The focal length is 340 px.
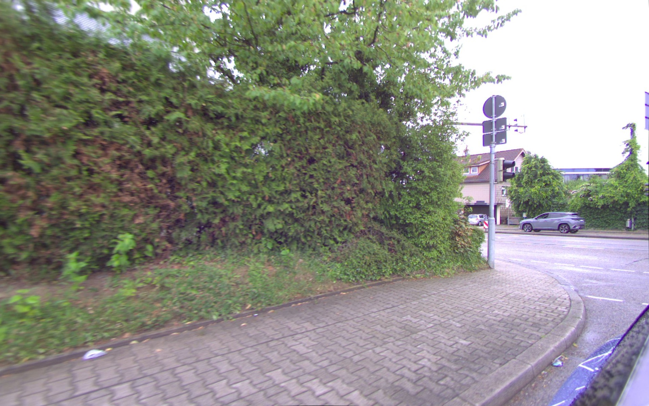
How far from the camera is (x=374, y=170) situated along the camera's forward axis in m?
6.08

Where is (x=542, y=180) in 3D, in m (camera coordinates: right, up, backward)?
(22.57, 1.79, -34.13)

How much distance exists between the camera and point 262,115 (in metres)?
4.68

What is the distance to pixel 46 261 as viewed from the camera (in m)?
3.31

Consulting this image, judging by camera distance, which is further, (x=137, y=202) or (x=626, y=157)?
(x=626, y=157)

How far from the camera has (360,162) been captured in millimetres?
5666

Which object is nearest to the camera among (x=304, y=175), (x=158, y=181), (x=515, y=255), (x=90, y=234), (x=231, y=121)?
(x=90, y=234)

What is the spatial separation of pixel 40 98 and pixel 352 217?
4.15m

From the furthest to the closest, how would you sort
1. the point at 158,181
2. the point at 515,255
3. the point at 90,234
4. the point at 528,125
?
the point at 528,125
the point at 515,255
the point at 158,181
the point at 90,234

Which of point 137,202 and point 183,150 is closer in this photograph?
point 137,202

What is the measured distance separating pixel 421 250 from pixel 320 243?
2428mm

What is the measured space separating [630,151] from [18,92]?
1552 inches

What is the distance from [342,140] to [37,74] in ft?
12.0

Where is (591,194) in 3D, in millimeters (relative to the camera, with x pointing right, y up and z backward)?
(24730, 425, -30582)

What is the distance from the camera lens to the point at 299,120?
482 centimetres

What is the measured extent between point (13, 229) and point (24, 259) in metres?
0.34

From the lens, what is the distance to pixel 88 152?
332 centimetres

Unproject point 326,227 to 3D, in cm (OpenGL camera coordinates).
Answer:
(10, -43, -531)

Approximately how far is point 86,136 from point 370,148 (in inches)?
162

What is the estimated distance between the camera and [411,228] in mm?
6771

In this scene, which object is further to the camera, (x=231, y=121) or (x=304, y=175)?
(x=304, y=175)

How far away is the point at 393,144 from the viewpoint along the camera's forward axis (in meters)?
6.55

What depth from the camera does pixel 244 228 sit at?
4.82 metres
